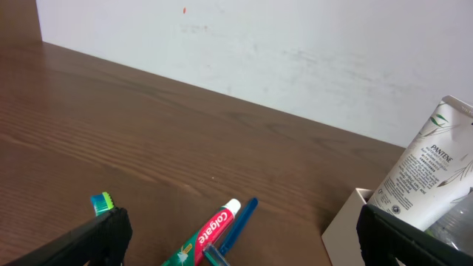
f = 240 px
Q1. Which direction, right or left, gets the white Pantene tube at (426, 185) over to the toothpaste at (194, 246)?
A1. left

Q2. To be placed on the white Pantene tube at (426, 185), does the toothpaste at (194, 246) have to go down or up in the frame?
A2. up

